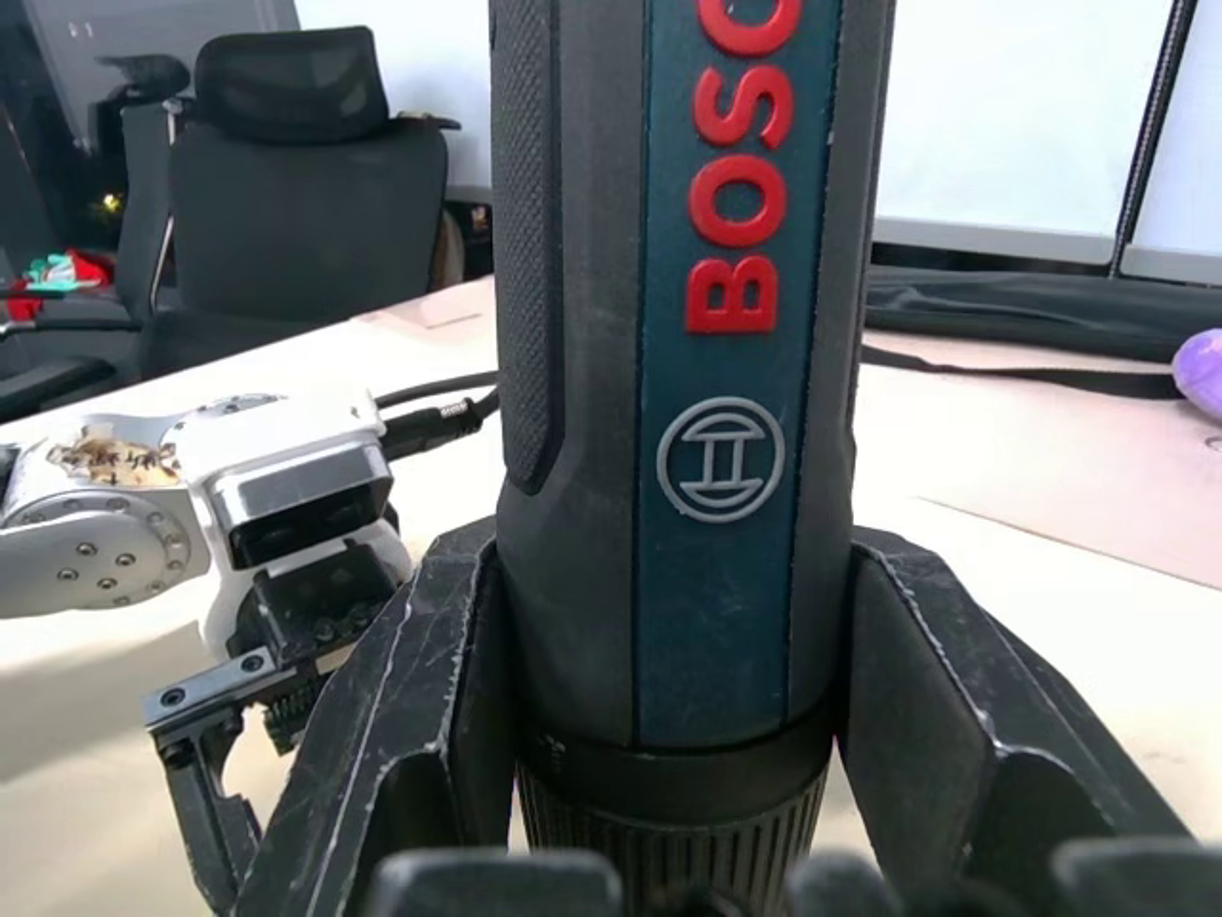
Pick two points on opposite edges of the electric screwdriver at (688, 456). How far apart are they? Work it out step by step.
Actual size ≈ 3.3 cm
Edges: (505, 456), (852, 456)
Size in pixels = 852 - 505 = 347 px
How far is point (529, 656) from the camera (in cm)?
7.6
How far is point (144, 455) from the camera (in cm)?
24.7
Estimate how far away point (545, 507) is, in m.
0.070
